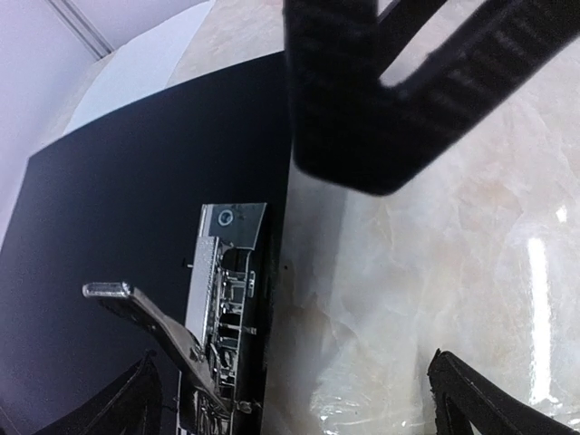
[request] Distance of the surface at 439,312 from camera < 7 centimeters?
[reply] no
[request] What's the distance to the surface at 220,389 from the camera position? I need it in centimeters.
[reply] 9.5
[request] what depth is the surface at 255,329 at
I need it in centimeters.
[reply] 10.6
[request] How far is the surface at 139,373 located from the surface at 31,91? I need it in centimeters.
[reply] 59.5
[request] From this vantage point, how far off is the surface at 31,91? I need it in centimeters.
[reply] 40.6
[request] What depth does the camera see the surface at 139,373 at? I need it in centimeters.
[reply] 8.1
